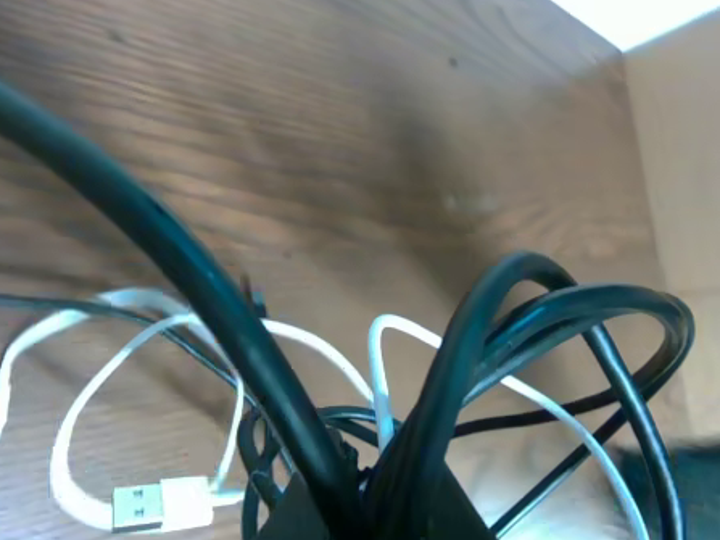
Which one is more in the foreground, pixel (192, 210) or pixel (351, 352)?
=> Pixel (192, 210)
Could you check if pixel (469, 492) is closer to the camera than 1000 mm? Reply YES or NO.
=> YES
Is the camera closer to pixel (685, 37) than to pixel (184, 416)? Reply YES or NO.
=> NO
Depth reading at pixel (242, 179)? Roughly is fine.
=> About 331 mm
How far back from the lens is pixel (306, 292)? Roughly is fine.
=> About 350 mm
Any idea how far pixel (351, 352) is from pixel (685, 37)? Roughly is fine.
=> About 803 mm
